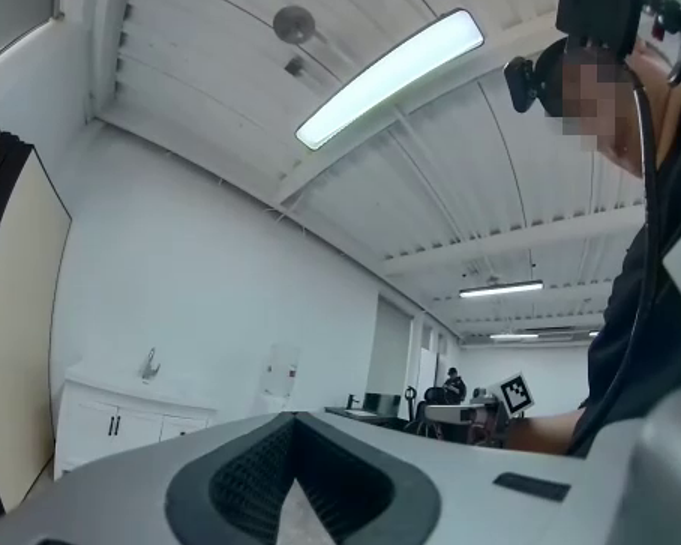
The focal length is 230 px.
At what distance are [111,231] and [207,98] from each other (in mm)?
1345

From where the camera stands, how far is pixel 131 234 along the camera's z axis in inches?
54.50

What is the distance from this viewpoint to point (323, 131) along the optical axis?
137.2 centimetres

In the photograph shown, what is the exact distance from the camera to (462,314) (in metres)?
5.183

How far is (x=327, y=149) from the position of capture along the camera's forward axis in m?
1.800

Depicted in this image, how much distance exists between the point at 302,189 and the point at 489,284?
3.284 metres

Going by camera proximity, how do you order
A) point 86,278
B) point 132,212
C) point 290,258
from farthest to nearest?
1. point 290,258
2. point 132,212
3. point 86,278

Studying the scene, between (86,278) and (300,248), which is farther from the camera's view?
(300,248)

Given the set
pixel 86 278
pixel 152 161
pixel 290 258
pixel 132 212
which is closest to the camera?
pixel 86 278

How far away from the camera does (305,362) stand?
2.415 m

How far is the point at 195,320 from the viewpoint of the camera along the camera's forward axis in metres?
1.653

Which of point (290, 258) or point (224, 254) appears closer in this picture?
point (224, 254)

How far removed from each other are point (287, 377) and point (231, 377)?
1.784ft

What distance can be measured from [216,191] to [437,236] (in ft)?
8.476

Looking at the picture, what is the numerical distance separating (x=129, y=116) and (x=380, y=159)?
230.3 cm

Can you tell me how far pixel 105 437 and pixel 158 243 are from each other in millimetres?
1527

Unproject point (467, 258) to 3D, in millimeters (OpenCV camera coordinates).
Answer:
(1590, -193, 2796)

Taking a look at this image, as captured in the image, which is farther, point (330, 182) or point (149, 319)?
point (330, 182)

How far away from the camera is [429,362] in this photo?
4.852 metres

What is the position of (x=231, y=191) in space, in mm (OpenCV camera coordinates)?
(-1109, -891, 2185)

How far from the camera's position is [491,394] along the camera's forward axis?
1.156 ft

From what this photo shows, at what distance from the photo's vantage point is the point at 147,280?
1.425m

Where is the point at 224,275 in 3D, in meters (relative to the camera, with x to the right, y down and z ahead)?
(-1.077, 0.009, 1.941)
